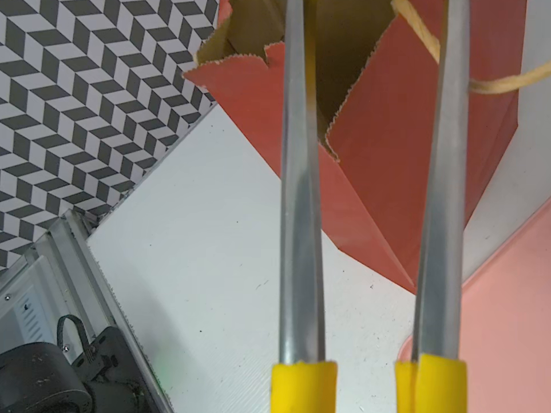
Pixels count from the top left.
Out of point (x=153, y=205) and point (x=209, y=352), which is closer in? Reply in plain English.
Point (x=209, y=352) is closer.

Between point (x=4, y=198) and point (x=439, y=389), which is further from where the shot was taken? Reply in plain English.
Point (x=4, y=198), by depth.

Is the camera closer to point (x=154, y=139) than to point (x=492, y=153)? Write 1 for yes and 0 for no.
0

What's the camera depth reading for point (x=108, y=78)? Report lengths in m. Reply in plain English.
0.541 m or so.

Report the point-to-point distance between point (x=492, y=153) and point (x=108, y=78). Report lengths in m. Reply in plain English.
Somewhere around 0.476 m.

